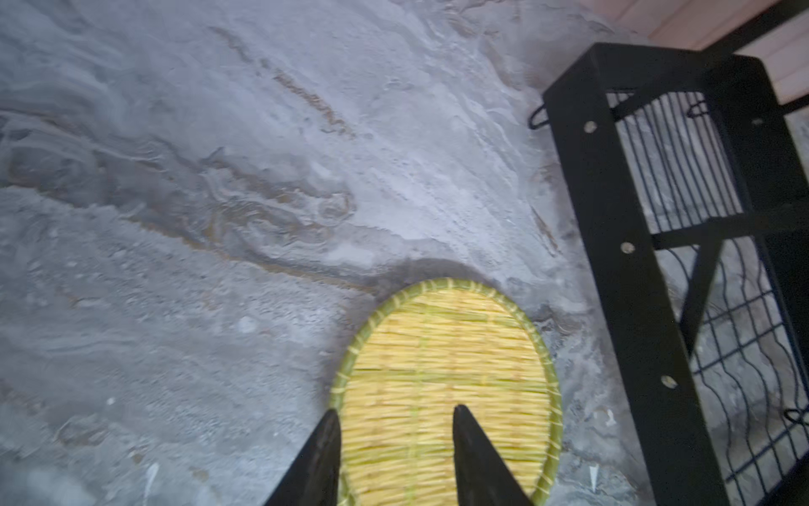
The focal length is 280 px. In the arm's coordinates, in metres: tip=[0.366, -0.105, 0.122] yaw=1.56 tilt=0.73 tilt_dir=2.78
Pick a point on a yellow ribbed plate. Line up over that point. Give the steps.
Yellow ribbed plate: at (448, 346)
Where the gripper would land: (351, 378)
Error right in the image ≈ 0.075 m
Error up in the image ≈ 0.015 m
Image right, in the arm's axes = (cos(yaw), sin(yaw)) = (cos(1.56), sin(1.56)) = (0.011, 1.000)
Image up, in the arm's axes = (-sin(yaw), cos(yaw)) = (-1.000, 0.011)
Move = error right · image right + error up · image up = 0.075 · (0.011, 1.000) + 0.015 · (-1.000, 0.011) = (-0.014, 0.075) m
New position = tip + move = (0.366, -0.105) + (-0.014, 0.075) = (0.352, -0.030) m
Distance to move = √((-0.014)² + 0.075²) = 0.076 m
Lined up to begin with (within 0.02 m)? 0.076 ≥ 0.02, so no
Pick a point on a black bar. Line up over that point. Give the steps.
Black bar: at (695, 234)
Where the gripper would land: (351, 378)
Error right in the image ≈ 0.210 m
Error up in the image ≈ 0.083 m
Image right, in the arm's axes = (cos(yaw), sin(yaw)) = (cos(1.56), sin(1.56)) = (0.011, 1.000)
Image up, in the arm's axes = (-sin(yaw), cos(yaw)) = (-1.000, 0.011)
Move = error right · image right + error up · image up = 0.210 · (0.011, 1.000) + 0.083 · (-1.000, 0.011) = (-0.081, 0.211) m
New position = tip + move = (0.366, -0.105) + (-0.081, 0.211) = (0.285, 0.106) m
Distance to move = √((-0.081)² + 0.211²) = 0.226 m
Lined up to begin with (within 0.02 m)? 0.226 ≥ 0.02, so no
